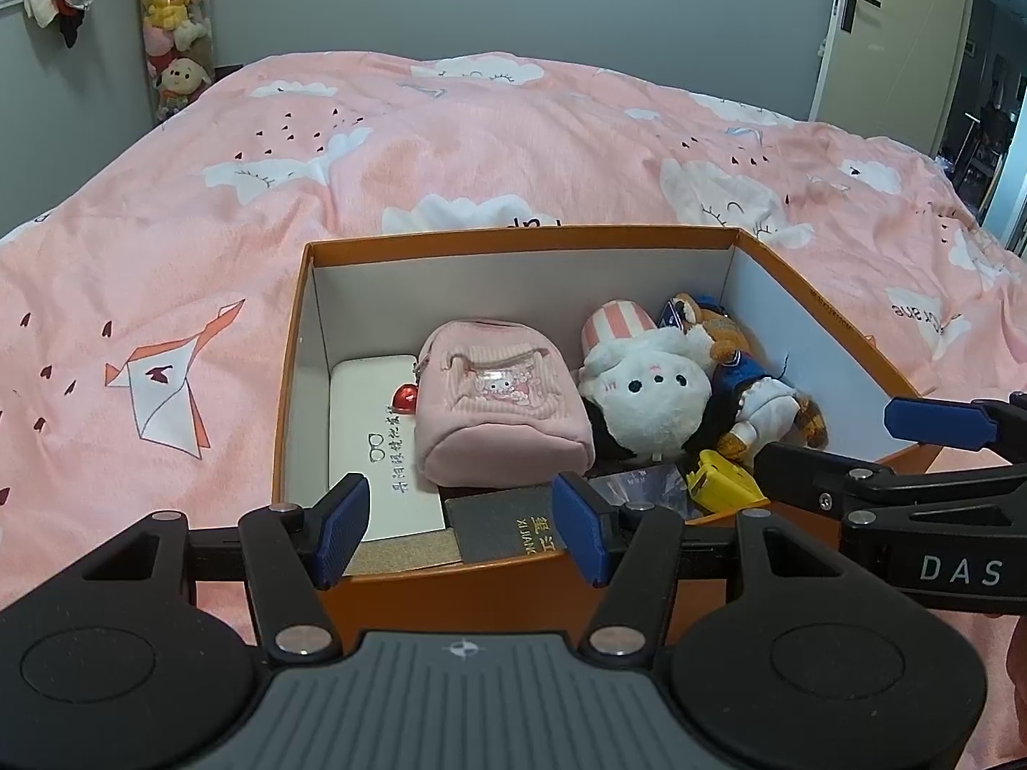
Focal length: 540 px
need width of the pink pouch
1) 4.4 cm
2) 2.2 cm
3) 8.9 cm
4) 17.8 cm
3
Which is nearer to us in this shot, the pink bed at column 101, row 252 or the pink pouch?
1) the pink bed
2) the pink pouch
2
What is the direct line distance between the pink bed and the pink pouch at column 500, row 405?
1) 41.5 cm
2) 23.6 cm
1
